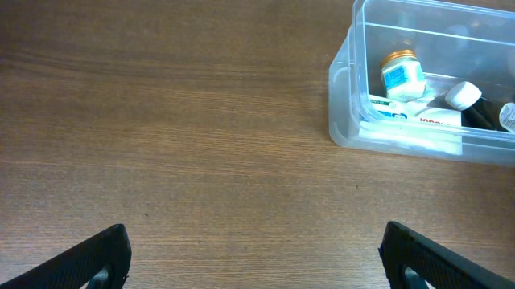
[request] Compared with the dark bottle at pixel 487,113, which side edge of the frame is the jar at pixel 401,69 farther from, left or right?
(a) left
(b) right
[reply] (b) right
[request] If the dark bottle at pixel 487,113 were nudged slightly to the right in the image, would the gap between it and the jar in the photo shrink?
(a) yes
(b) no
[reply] (b) no
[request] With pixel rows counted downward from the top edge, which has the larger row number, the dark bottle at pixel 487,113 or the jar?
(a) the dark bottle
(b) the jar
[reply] (a) the dark bottle
